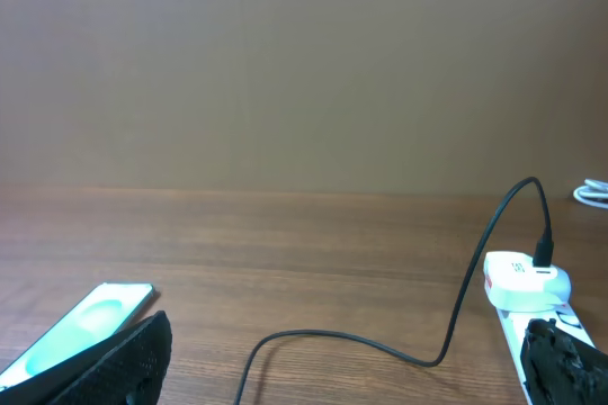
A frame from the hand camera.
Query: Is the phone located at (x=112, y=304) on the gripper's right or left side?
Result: Left
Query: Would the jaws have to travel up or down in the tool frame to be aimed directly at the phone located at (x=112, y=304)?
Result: Down
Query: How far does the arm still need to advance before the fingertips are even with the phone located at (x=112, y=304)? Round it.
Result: 22 centimeters
